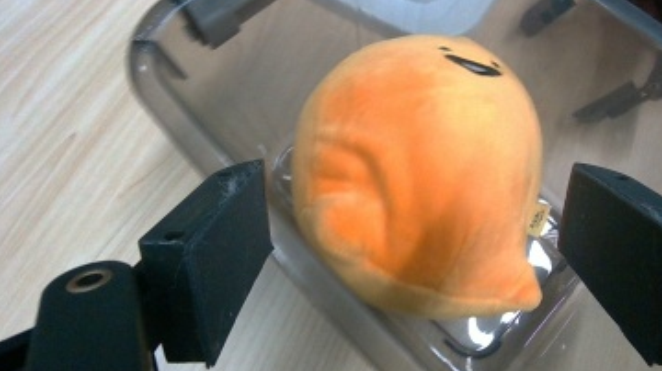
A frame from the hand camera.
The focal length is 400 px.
- the toy physical width (centimeters): 10.9
- the toy depth estimate (centimeters): 15.2
